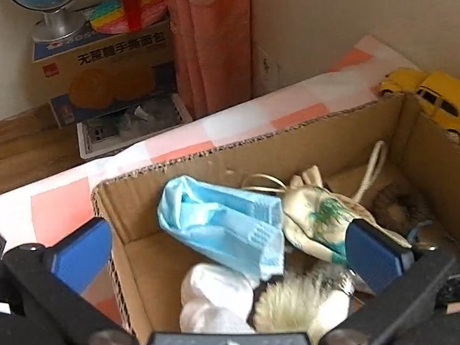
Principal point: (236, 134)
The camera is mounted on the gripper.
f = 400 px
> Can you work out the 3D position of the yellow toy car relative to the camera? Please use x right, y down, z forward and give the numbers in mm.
193, -25, 316
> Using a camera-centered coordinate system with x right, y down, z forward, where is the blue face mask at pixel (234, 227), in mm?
3, 53, 211
